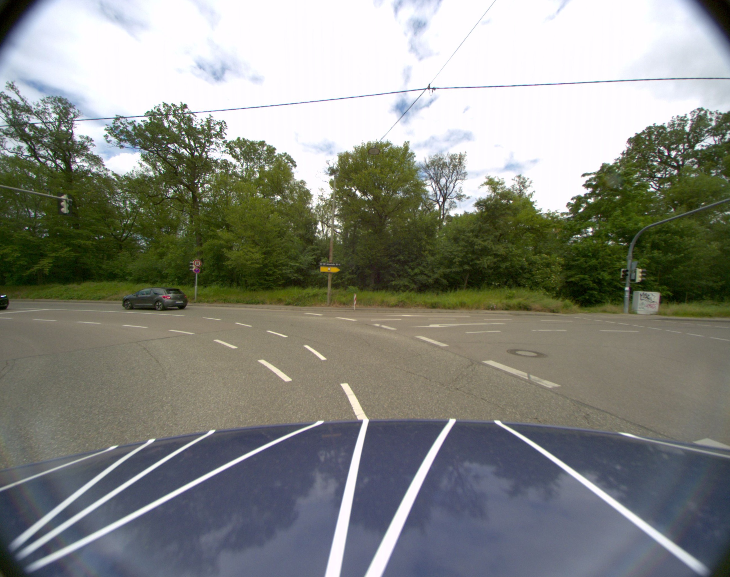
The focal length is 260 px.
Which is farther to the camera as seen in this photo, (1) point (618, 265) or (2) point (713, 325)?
(1) point (618, 265)

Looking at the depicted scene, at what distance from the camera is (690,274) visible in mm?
20789

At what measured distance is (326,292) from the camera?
19.3 m

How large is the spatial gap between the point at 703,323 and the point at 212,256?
125 ft

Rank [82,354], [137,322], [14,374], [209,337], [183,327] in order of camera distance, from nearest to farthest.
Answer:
[14,374] < [82,354] < [209,337] < [183,327] < [137,322]

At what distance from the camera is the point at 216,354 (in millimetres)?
6549

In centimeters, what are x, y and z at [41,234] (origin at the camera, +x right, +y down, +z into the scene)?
(-3406, -594, 2685)

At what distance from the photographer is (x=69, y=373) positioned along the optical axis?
521cm

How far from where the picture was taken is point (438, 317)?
14.6m

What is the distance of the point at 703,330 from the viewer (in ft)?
37.0

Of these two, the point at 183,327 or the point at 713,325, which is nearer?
the point at 183,327

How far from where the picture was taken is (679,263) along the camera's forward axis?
20.4 m

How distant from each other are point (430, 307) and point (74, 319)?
782 inches

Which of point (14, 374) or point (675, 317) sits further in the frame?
point (675, 317)

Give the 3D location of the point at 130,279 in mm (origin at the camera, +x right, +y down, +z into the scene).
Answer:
(-26353, -1318, 28610)

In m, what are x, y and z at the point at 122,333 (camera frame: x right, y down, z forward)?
(-9.04, 1.56, 9.51)

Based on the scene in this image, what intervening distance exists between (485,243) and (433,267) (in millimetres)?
4332

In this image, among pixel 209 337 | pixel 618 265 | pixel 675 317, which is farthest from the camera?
pixel 618 265

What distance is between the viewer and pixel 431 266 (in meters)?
20.9

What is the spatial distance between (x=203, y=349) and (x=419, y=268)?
59.0 feet

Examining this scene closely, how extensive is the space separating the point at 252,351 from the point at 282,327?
4.08 m

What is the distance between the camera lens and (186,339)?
844 cm

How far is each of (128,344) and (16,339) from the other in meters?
4.67
